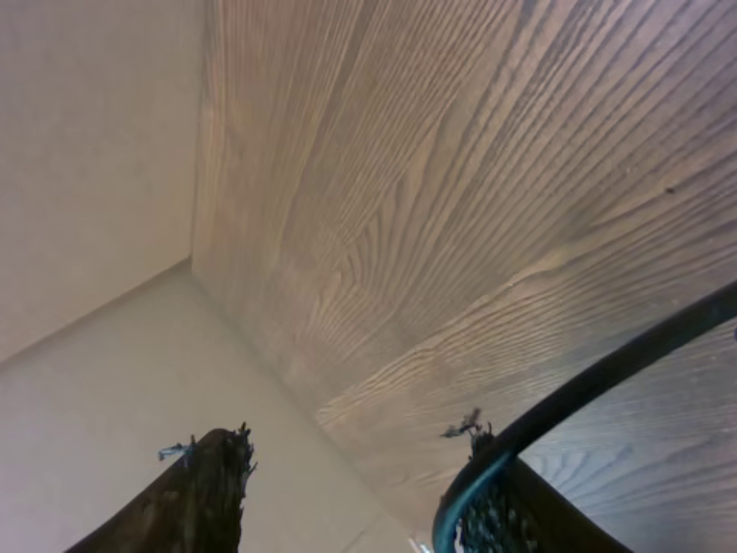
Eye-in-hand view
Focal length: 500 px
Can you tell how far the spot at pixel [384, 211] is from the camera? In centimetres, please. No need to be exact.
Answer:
approximately 45cm
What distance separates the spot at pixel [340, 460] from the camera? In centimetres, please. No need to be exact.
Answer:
approximately 97cm
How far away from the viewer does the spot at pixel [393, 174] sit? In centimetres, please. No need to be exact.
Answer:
approximately 42cm
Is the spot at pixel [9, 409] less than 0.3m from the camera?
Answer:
no
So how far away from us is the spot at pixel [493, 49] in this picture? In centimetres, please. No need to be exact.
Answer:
approximately 29cm
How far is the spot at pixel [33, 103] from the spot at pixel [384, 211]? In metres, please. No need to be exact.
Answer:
approximately 0.32m
